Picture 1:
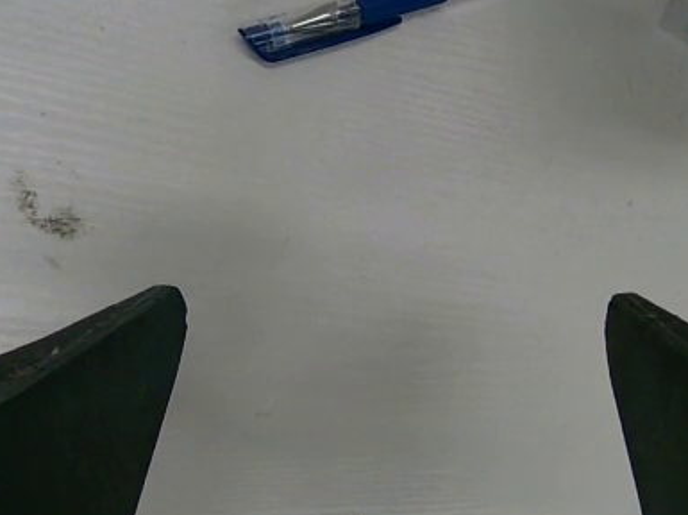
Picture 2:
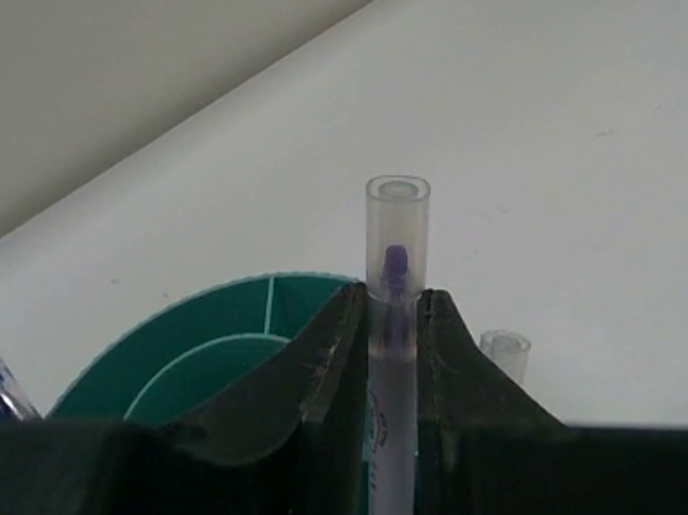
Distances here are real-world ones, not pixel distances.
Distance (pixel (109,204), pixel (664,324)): 328 mm.
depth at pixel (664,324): 319 mm.
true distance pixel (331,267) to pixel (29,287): 173 mm.
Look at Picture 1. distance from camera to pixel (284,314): 233 mm.
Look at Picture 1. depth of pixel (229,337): 230 mm.
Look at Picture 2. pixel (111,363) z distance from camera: 247 mm.
